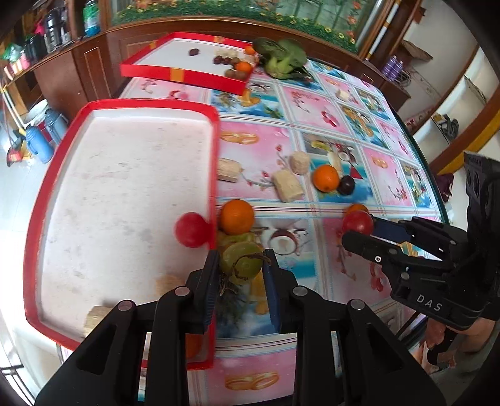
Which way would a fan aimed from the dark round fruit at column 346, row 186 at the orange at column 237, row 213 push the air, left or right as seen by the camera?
Left
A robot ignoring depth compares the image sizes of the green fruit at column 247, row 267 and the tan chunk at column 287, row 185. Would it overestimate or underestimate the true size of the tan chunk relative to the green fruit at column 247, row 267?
Underestimate
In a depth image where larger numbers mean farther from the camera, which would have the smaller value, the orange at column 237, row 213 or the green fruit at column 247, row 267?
The green fruit
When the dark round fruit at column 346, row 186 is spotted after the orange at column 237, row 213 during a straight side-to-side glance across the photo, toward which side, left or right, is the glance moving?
Right
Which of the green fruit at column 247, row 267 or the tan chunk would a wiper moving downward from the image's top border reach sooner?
The tan chunk
